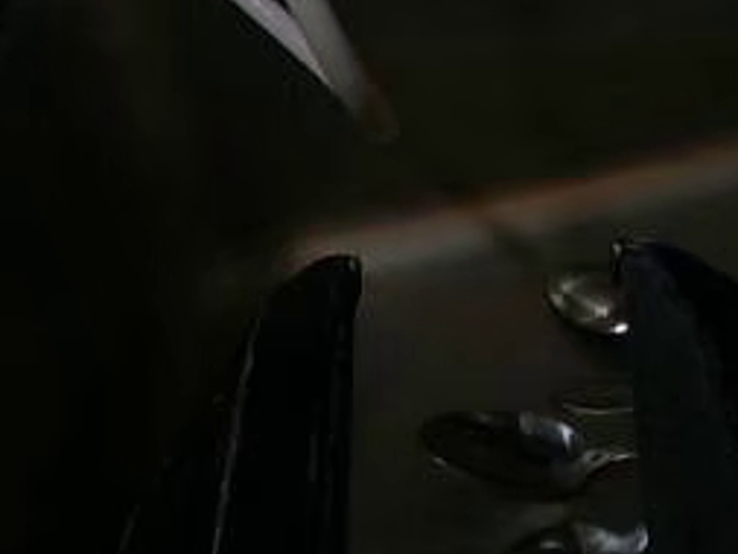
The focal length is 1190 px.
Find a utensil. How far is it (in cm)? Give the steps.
Position in the image: (532, 453)
Edge pixels: (426, 420), (592, 475)
Apparent size = √((592 − 426)² + (475 − 420)²) = 175 px
Physical size ≈ 7.0 cm
Distance from the camera = focal length × physical size / apparent size = 1190 × 7.0 / 175 = 47.6 cm
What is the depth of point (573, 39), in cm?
53.8
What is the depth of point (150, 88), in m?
0.476
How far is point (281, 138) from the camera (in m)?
0.518
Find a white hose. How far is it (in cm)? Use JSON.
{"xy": [304, 27], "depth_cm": 34.0}
